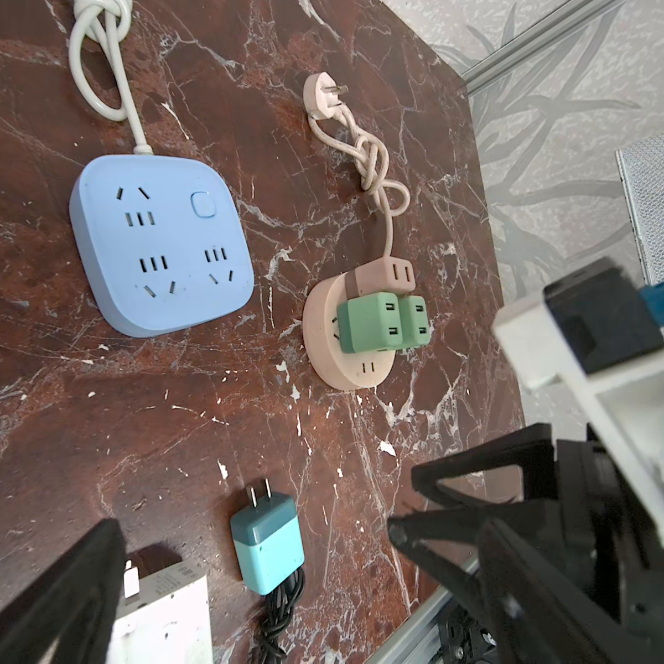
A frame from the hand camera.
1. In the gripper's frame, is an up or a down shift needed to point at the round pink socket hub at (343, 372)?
Down.
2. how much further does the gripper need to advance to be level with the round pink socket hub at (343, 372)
204 millimeters.
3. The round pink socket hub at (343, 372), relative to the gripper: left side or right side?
Right.
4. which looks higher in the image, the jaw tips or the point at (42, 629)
The jaw tips.
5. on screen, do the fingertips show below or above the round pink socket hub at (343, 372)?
Below.
